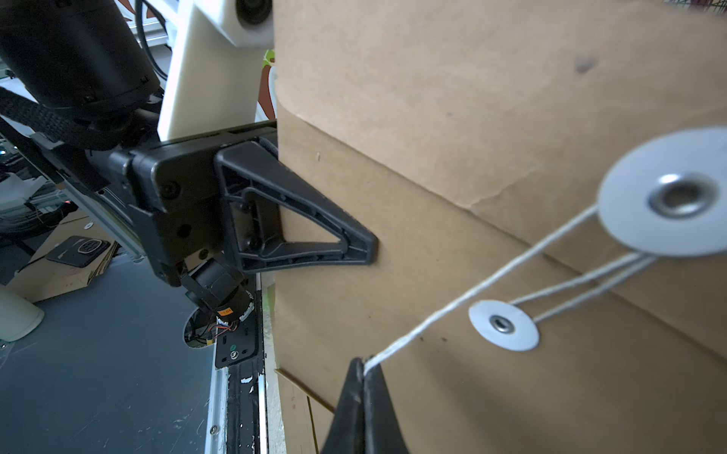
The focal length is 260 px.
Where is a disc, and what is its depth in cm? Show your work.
Pixel: (662, 202)
Opposite edges: (662, 136), (662, 255)
Size in pixels = 255 - 136 = 119 px
Physical size: about 2.7 cm
Depth = focal length * physical size / size in pixels = 260 * 2.7 / 119 = 5.9 cm
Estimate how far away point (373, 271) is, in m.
0.123
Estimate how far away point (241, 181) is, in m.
0.119
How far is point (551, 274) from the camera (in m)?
0.080
